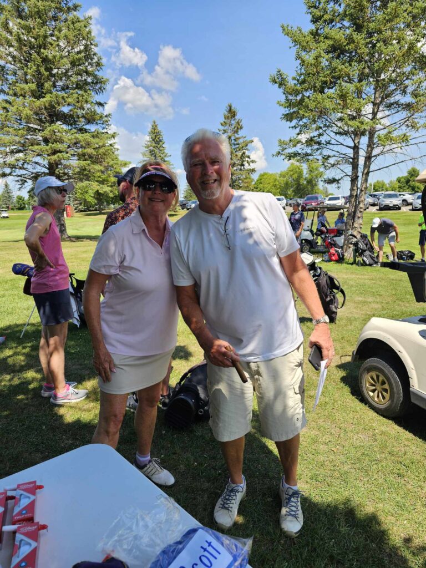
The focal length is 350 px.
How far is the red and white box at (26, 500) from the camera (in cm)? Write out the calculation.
Edges: (26, 482), (22, 522)
Actual size ≈ 12.7 cm
Size in the image = sqrt((26 - 22)^2 + (522 - 482)^2) = 40 px
Depth = focal length * actual size / size in the image = 350 * 12.7 / 40 = 111.1 cm
